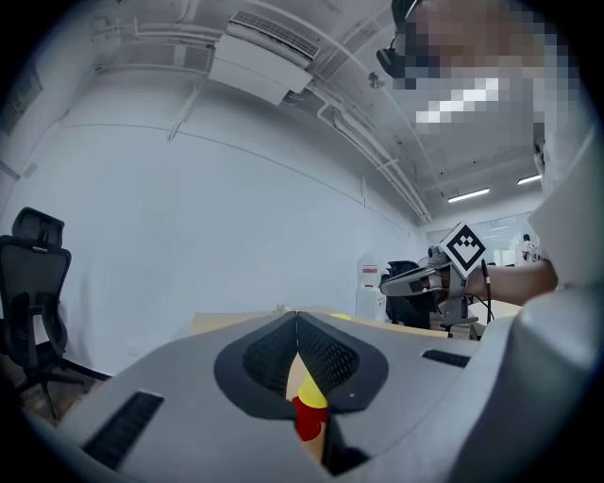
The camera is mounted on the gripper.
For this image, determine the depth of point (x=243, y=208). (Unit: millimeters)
1107
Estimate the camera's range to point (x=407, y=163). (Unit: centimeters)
286.8
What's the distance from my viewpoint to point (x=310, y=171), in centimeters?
160.5
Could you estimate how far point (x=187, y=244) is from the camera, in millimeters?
834
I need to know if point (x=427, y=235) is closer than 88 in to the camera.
No.
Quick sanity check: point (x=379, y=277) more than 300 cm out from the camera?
No.
